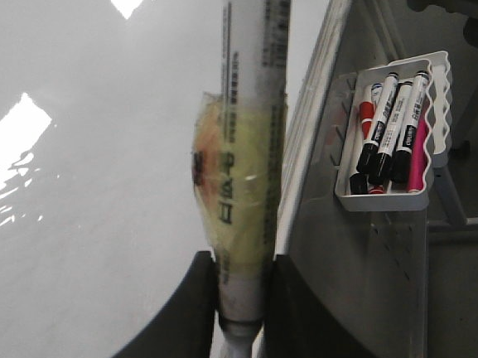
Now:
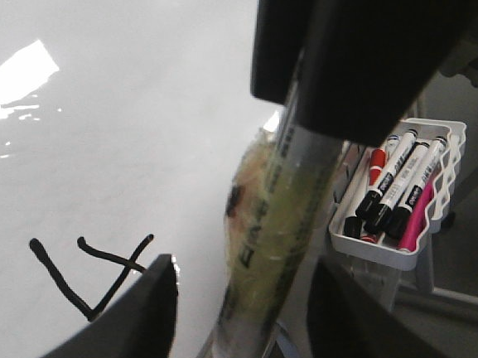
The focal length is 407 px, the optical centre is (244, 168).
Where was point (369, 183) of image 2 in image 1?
[364, 137]
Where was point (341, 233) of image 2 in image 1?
[349, 193]
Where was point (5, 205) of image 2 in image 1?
[0, 258]
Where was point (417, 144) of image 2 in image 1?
[400, 85]
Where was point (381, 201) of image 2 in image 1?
[379, 151]
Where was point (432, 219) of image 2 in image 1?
[434, 153]
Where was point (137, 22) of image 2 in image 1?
[81, 51]
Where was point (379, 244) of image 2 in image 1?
[388, 193]
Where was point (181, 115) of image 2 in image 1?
[147, 127]
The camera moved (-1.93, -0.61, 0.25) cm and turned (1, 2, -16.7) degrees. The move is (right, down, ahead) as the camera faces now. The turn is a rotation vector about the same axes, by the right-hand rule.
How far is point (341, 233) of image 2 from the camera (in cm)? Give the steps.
In image 1: (349, 193)
Lens distortion: small
Corrected for the turn = (349, 193) rotated by (-1, -2, 16.7) degrees = (322, 227)
Parallax in x = 322 − 341 = -19 px
Pixels from centre = 322 − 244 = 78 px
Depth = (focal length × move right − pixels from centre × move ahead) / parallax = (407 × (-1.93) − 78 × 0.25) / (-19) = (-785.51 − 19.5) / (-19) = -805.01 / (-19) = 42.4 cm
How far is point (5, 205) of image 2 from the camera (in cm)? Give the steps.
In image 1: (0, 258)
Lens distortion: small
Corrected for the turn = (0, 258) rotated by (-1, -2, 16.7) degrees = (-37, 189)
Parallax in x = -37 − 5 = -42 px
Pixels from centre = -37 − 244 = -281 px
Depth = (focal length × move right − pixels from centre × move ahead) / parallax = (407 × (-1.93) − (-281) × 0.25) / (-42) = (-785.51 − (-70.25)) / (-42) = -715.26 / (-42) = 17.0 cm
